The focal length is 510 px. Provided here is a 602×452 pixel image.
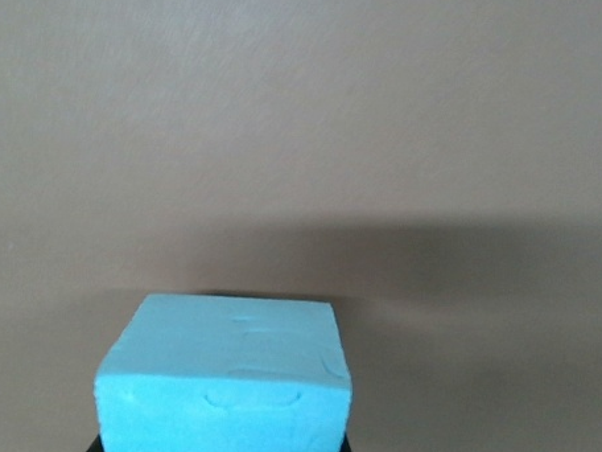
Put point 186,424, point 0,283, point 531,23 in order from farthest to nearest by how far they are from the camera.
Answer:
point 0,283
point 531,23
point 186,424

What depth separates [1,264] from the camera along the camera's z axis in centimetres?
20.8

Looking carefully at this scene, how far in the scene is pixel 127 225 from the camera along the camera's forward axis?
20.3 cm

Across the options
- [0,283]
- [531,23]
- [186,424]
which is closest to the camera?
[186,424]

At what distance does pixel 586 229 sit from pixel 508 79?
6.2cm

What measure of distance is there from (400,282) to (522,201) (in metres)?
0.053

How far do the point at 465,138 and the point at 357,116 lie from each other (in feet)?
0.132

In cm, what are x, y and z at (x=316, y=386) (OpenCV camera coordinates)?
(0.4, 3.9, 12.2)

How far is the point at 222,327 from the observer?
153 mm

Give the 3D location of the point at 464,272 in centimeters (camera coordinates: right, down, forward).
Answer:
(6.2, 1.8, 20.1)

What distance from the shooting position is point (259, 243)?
7.96 inches

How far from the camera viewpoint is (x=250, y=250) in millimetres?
203

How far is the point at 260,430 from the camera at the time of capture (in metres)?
0.124

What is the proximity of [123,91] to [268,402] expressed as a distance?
5.27 inches

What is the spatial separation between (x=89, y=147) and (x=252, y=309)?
9.5 cm

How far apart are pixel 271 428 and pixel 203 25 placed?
14.4cm

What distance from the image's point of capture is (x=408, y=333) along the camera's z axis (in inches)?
8.09

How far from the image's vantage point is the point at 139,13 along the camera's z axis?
19.0cm

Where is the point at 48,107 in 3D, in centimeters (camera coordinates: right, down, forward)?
(-10.0, -4.7, 19.7)

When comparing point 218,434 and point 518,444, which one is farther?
point 518,444

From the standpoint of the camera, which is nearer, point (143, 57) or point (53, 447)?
point (143, 57)

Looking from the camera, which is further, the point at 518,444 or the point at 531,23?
the point at 518,444

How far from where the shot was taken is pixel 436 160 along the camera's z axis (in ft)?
0.637
